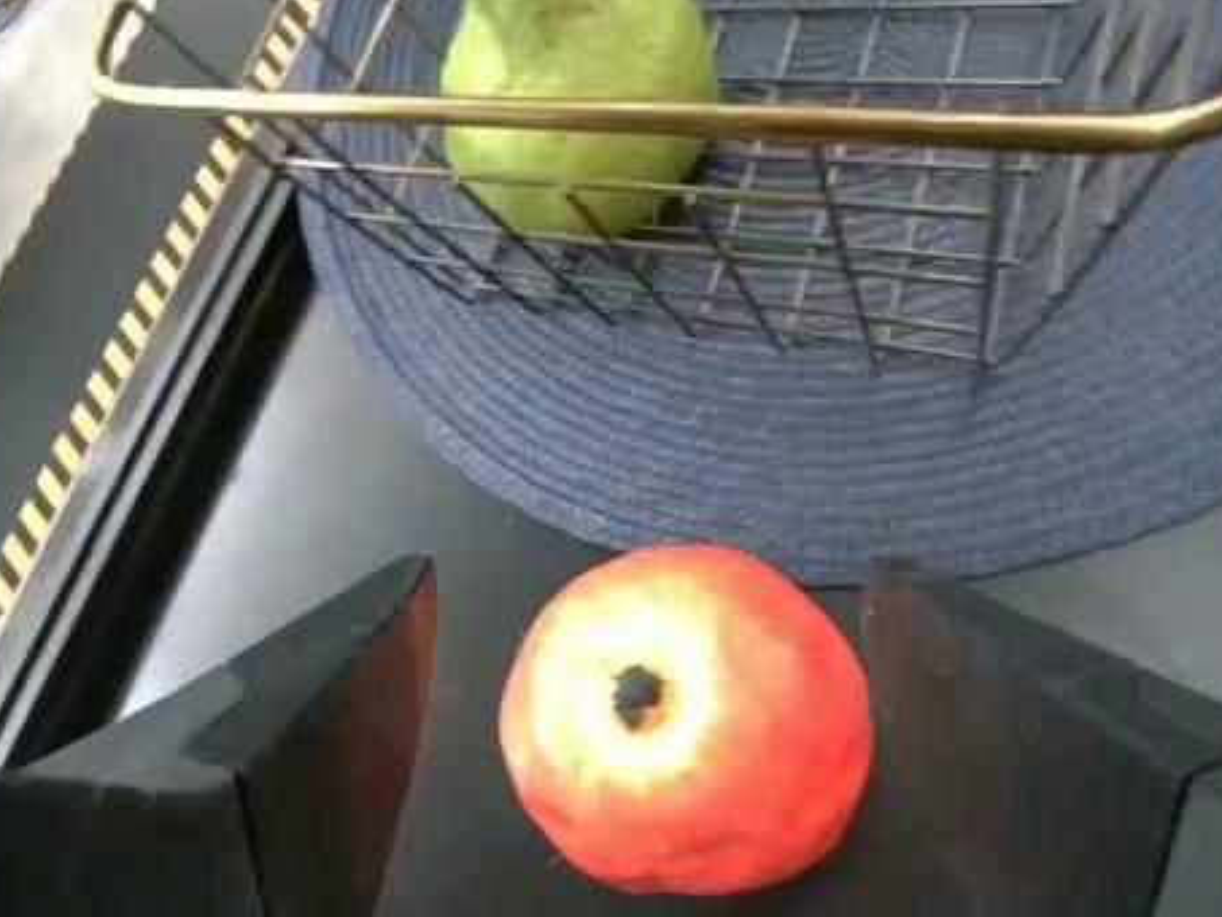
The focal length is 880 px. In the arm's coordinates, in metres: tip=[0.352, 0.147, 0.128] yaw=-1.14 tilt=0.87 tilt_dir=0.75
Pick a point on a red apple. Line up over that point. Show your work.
Red apple: at (689, 724)
Spot straight below the gripper: (742, 680)
Offset right in the picture ≈ -0.010 m
Offset up in the picture ≈ -0.007 m
Picture right, in the arm's axes = (cos(yaw), sin(yaw)) = (cos(-1.14), sin(-1.14)) = (0.418, -0.909)
Picture up, in the arm's axes = (-sin(yaw), cos(yaw)) = (0.909, 0.418)
Move = offset right × picture right + offset up × picture up = -0.010 × (0.418, -0.909) + (-0.007) × (0.909, 0.418) = (-0.011, 0.006) m
New position = tip + move = (0.352, 0.147) + (-0.011, 0.006) = (0.341, 0.153) m
Length of the move = √((-0.011)² + 0.006²) = 0.013 m
Lined up to begin with (within 0.02 m)? 0.013 < 0.02, so yes
